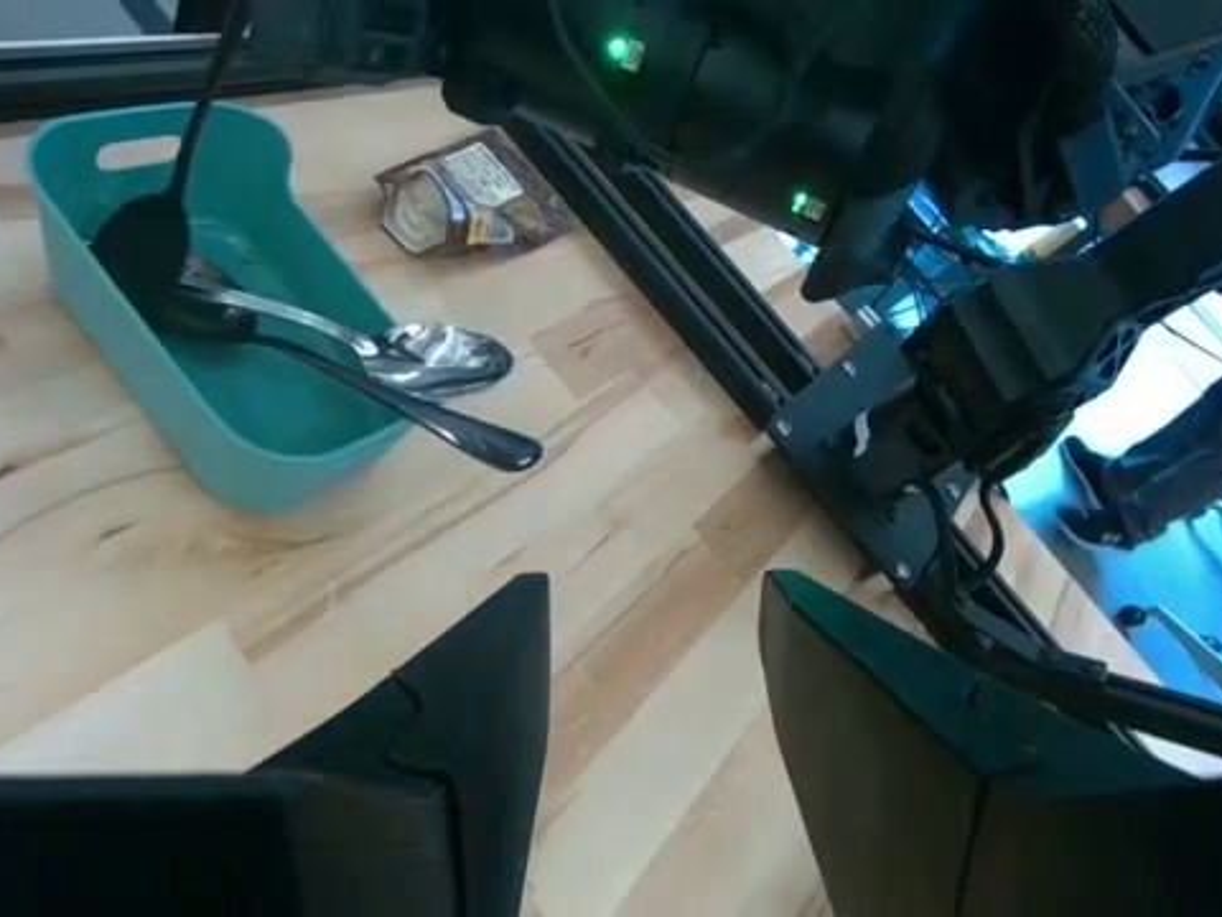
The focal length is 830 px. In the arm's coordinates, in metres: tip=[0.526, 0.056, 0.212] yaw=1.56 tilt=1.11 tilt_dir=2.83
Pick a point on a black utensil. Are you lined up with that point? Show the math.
Black utensil: pixel (156, 243)
Spot straight below the gripper: (269, 898)
Offset right in the picture ≈ -0.105 m
Offset up in the picture ≈ 0.207 m
Picture right, in the arm's axes = (cos(yaw), sin(yaw)) = (cos(1.56), sin(1.56)) = (0.011, 1.000)
Picture up, in the arm's axes = (-sin(yaw), cos(yaw)) = (-1.000, 0.011)
Move = offset right × picture right + offset up × picture up = -0.105 × (0.011, 1.000) + 0.207 × (-1.000, 0.011) = (-0.208, -0.103) m
Target = tip + move = (0.526, 0.056) + (-0.208, -0.103) = (0.318, -0.047) m
Length of the move = √((-0.208)² + (-0.103)²) = 0.232 m
Lined up (within 0.02 m)? 0.232 ≥ 0.02, so no
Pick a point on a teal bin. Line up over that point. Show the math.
Teal bin: pixel (210, 304)
Spot straight below the gripper: (269, 898)
Offset right in the picture ≈ -0.079 m
Offset up in the picture ≈ 0.191 m
Picture right, in the arm's axes = (cos(yaw), sin(yaw)) = (cos(1.56), sin(1.56)) = (0.011, 1.000)
Picture up, in the arm's axes = (-sin(yaw), cos(yaw)) = (-1.000, 0.011)
Move = offset right × picture right + offset up × picture up = -0.079 × (0.011, 1.000) + 0.191 × (-1.000, 0.011) = (-0.192, -0.077) m
Target = tip + move = (0.526, 0.056) + (-0.192, -0.077) = (0.334, -0.021) m
Length of the move = √((-0.192)² + (-0.077)²) = 0.207 m
Already lined up (within 0.02 m)? 0.207 ≥ 0.02, so no
